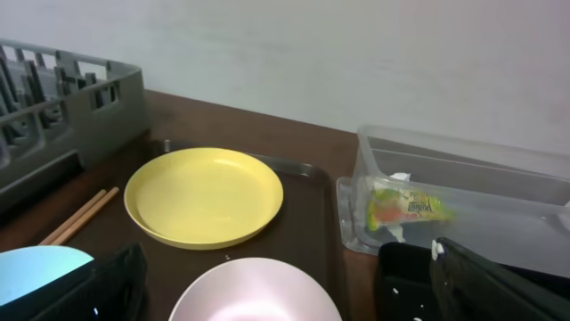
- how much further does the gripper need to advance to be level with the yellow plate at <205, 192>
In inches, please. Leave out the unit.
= 9.8
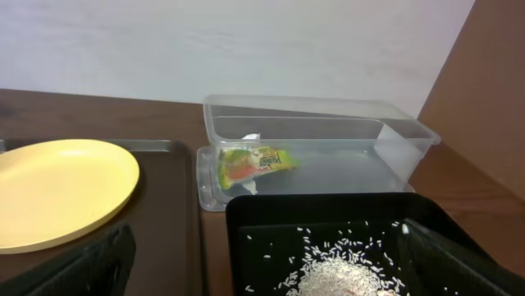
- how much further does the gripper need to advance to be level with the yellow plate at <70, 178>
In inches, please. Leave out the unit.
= 8.5
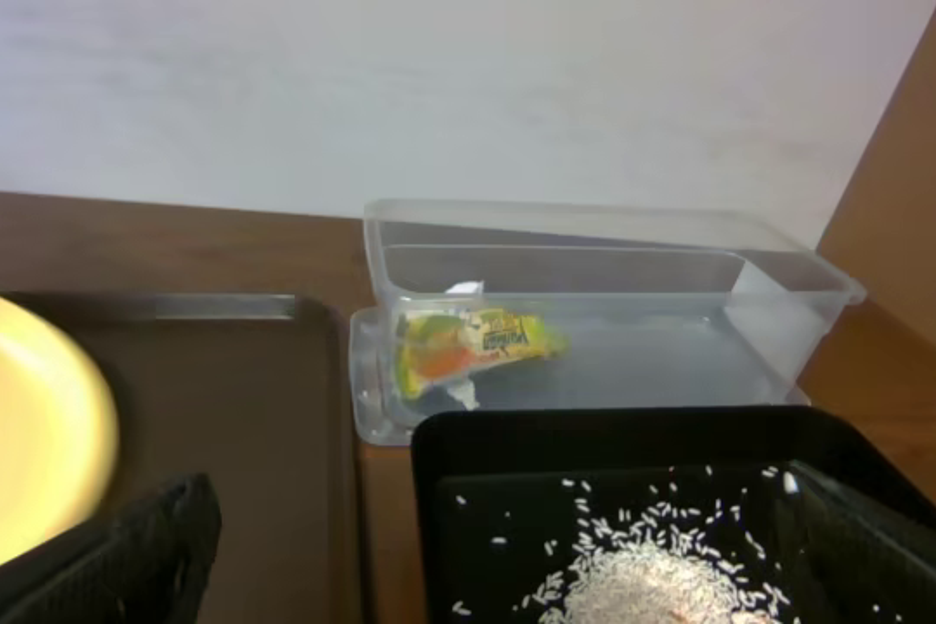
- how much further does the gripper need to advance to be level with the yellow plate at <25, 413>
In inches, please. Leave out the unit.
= 7.1
